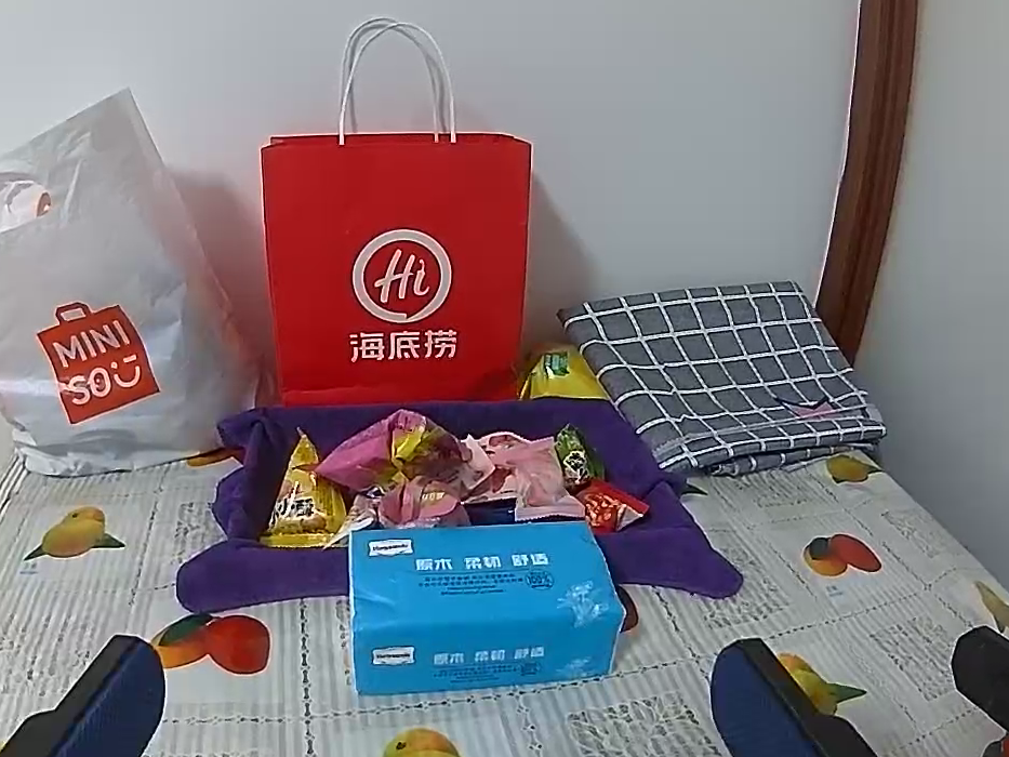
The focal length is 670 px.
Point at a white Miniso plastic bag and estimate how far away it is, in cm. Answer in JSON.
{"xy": [84, 300], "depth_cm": 47.0}
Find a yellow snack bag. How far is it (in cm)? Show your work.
Position in the image: (307, 515)
Edge pixels: (280, 487), (346, 511)
Size in pixels = √((346 - 280)² + (511 - 487)²) = 70 px
Physical size ≈ 5.3 cm
Distance from the camera = focal length × physical size / size in pixels = 670 × 5.3 / 70 = 50.7 cm
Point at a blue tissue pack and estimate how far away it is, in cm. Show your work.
Position in the image: (500, 602)
Edge pixels: (352, 613), (618, 601)
Size in pixels = √((618 - 352)² + (613 - 601)²) = 266 px
Physical size ≈ 15.1 cm
Distance from the camera = focal length × physical size / size in pixels = 670 × 15.1 / 266 = 38.0 cm
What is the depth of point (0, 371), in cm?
49.7
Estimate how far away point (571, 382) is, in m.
0.643
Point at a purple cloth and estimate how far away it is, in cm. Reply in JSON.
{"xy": [662, 549], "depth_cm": 45.0}
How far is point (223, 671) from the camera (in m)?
0.380
